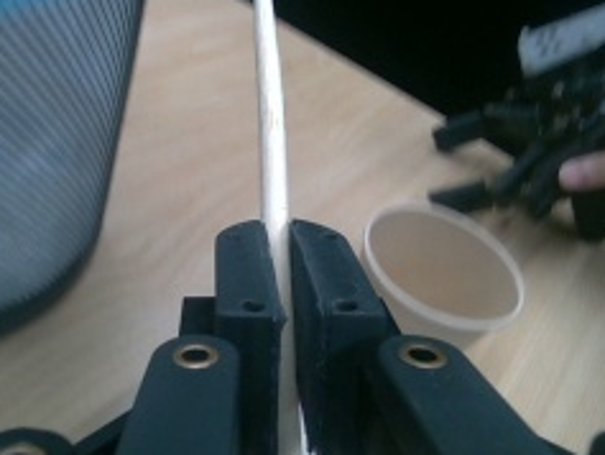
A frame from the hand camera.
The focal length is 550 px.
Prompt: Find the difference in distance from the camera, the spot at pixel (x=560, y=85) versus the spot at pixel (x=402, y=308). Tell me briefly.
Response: The gap is 6.1 in.

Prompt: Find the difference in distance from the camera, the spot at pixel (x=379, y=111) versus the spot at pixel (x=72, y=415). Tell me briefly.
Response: The gap is 11.7 in.

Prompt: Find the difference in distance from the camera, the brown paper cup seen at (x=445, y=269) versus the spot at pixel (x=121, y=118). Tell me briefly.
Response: The gap is 1.7 in.

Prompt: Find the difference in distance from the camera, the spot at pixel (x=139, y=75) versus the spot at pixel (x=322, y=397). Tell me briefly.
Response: The gap is 14.0 in.

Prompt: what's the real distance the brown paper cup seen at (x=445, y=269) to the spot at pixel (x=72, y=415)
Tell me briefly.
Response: About 7.5 in.

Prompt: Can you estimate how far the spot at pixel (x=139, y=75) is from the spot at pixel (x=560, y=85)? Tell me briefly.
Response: About 11.9 in apart.

